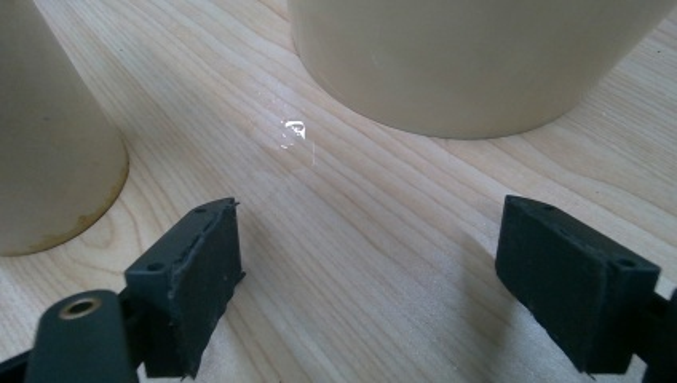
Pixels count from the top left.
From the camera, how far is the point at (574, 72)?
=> Approx. 10.2 cm.
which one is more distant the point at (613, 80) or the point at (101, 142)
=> The point at (613, 80).
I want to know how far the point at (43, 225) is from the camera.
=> Approx. 9.8 cm.
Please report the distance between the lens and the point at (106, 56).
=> Approx. 14.7 cm.
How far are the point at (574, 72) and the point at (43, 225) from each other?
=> Approx. 16.1 cm.
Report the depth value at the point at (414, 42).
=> Approx. 9.4 cm.
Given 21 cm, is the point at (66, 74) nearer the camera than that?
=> Yes.
